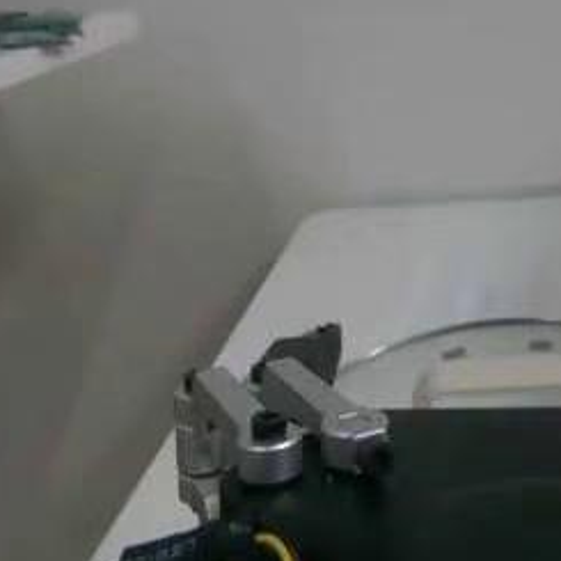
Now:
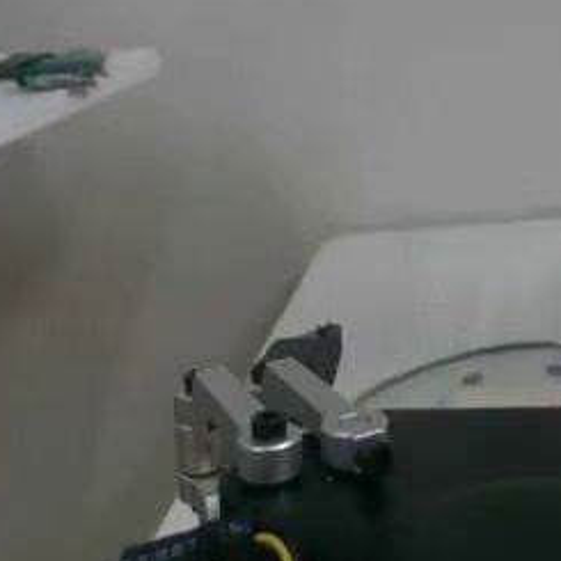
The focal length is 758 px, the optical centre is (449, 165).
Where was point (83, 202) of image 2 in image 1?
[58, 172]
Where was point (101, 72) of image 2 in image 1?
[77, 32]
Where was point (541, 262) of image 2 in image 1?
[525, 240]
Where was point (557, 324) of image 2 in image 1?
[540, 301]
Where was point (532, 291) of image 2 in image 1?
[515, 269]
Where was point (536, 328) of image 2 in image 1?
[519, 306]
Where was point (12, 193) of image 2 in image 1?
out of view
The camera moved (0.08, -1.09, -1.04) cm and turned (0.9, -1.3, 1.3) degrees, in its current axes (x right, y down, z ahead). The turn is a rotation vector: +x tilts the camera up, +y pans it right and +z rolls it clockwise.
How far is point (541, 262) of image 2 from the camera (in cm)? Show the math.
Same point in image 1: (525, 240)
Lens distortion: small
Corrected for the turn = (525, 240) rotated by (-0.9, 1.3, -1.3) degrees = (544, 250)
Parallax in y = 250 - 262 = -12 px
Pixels from centre = 250 - 165 = 85 px
Depth = (focal length · move down - pixels from centre · move ahead) / parallax = (758 · (-1.09) - 85 · (-1.04)) / (-12) = (-826.22 - (-88.4)) / (-12) = -737.82 / (-12) = 61.5 cm
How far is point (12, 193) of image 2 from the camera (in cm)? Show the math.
Same point in image 1: out of view, so can't triangulate
Estimated depth ≈ 77.3 cm
